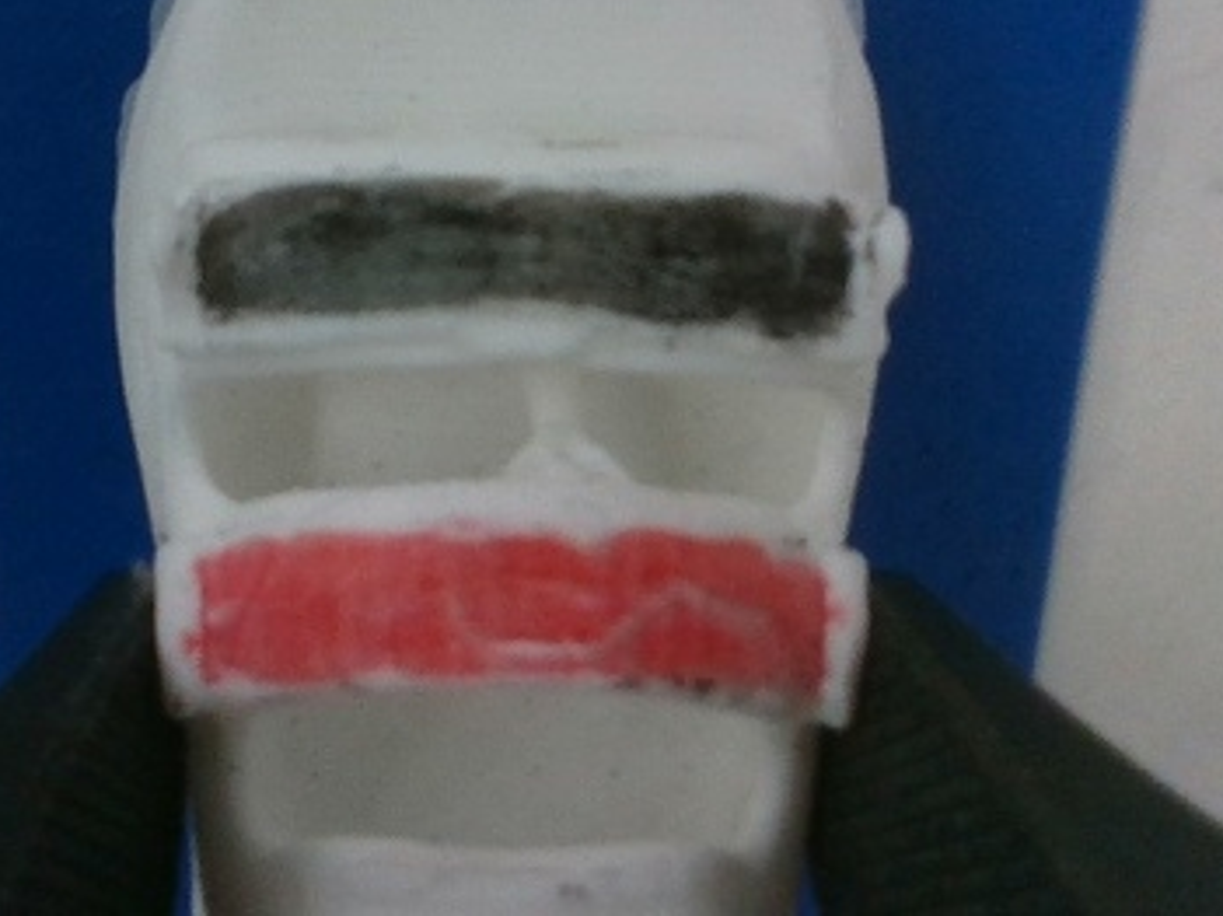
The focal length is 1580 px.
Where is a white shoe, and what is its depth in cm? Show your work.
Position in the image: (515, 229)
Opposite edges: (124, 340), (882, 340)
Span in pixels = 882 − 124 = 758 px
Physical span ≈ 5.0 cm
Distance from the camera = focal length × physical span ÷ span in pixels = 1580 × 5.0 ÷ 758 = 10.4 cm
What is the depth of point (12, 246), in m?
0.131
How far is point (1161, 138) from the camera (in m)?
0.134
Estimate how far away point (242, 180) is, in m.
0.098
